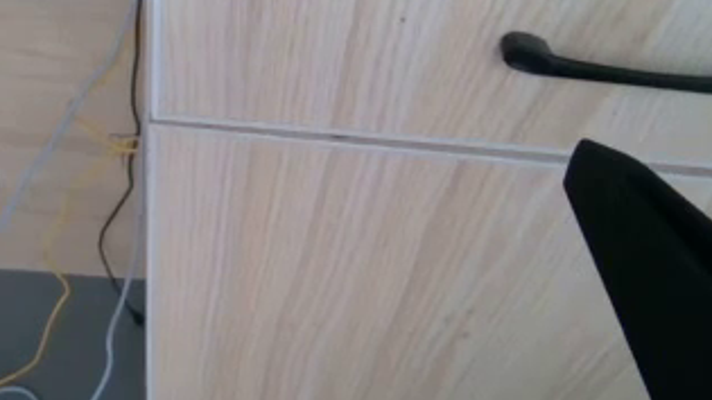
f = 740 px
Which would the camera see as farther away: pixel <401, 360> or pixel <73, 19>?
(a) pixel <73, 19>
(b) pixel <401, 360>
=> a
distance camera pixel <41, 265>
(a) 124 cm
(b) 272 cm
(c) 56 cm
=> a
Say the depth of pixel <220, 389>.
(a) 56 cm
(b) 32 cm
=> a
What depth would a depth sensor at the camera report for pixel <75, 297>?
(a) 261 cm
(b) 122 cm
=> b
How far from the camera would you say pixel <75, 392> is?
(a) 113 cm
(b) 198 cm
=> a
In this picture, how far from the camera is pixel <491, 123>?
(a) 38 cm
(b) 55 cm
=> a
